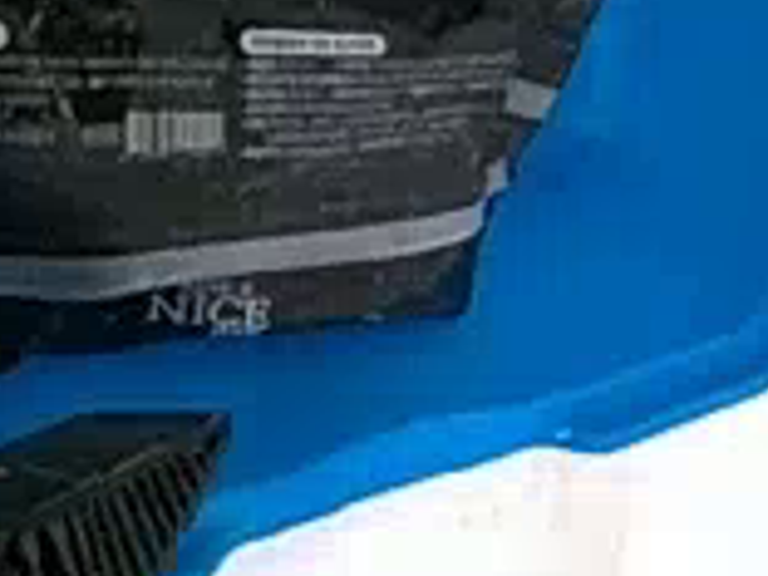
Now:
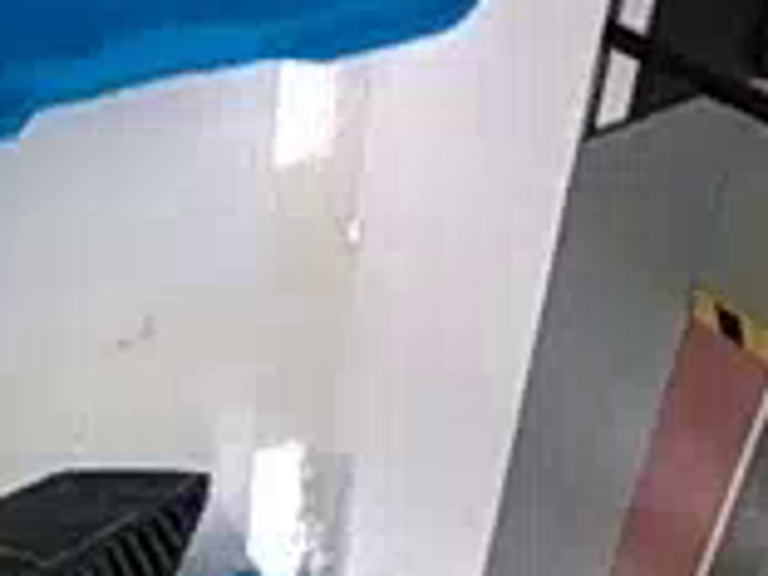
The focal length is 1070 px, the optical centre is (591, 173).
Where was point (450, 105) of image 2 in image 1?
[740, 424]
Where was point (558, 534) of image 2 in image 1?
out of view
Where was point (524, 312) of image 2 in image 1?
out of view
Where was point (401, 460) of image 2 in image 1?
out of view
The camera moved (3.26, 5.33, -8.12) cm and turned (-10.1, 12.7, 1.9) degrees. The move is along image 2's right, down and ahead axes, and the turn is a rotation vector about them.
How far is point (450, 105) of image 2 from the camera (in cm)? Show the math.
Match in image 1: (740, 424)
Lens distortion: small
Corrected for the turn = (740, 424) rotated by (10.1, -12.7, -1.9) degrees = (505, 228)
Shift in y = 228 - 105 = 123 px
Pixels from centre = 228 - 173 = 55 px
Depth = (focal length × move down - pixels from centre × move ahead) / shift = (1070 × 5.33 - 55 × (-8.12)) / 123 = (5703.1 - (-446.6)) / 123 = 6149.7 / 123 = 50.0 cm
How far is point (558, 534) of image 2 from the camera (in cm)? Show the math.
Match in image 1: out of view, so can't triangulate
Estimated depth ≈ 297.4 cm
